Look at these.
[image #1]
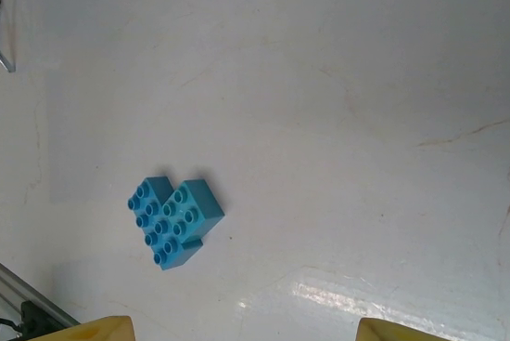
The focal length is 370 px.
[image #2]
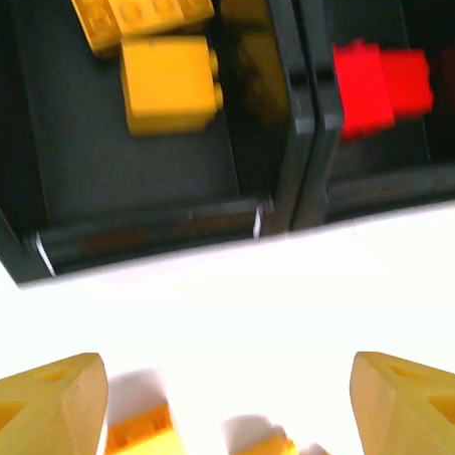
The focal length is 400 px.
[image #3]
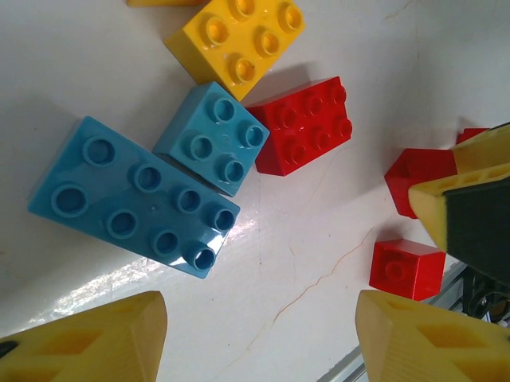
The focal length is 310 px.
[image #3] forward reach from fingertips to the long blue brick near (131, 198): 2 cm
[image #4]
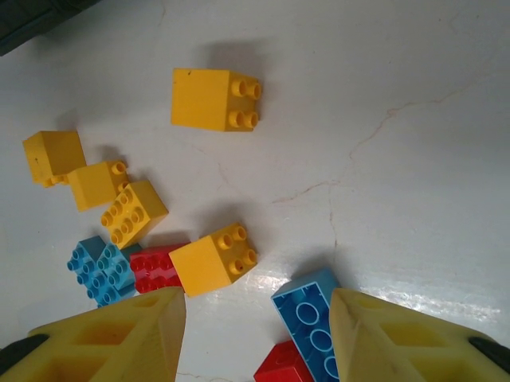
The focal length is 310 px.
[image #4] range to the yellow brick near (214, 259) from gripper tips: 9 cm
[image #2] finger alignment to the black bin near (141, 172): 4 cm left and 1 cm up
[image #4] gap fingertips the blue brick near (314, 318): 9 cm
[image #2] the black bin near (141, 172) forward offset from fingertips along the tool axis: 12 cm
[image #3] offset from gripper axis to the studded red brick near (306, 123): 2 cm right and 4 cm up
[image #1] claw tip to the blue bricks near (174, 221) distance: 17 cm
